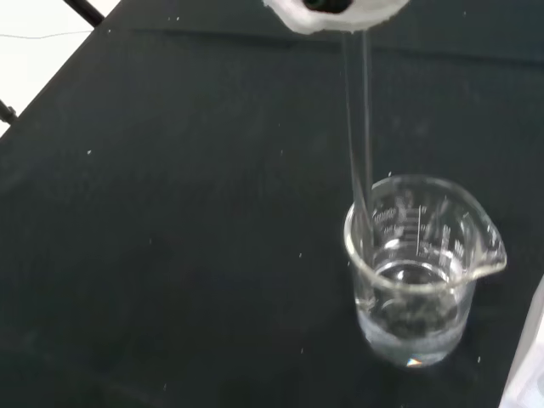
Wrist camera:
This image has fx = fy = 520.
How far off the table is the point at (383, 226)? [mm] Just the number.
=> 63
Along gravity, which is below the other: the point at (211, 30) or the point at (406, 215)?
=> point at (211, 30)
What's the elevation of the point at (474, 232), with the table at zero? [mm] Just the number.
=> 83
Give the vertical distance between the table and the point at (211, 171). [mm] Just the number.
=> 0
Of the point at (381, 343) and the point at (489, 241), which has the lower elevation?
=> point at (381, 343)
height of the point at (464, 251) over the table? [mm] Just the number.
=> 63
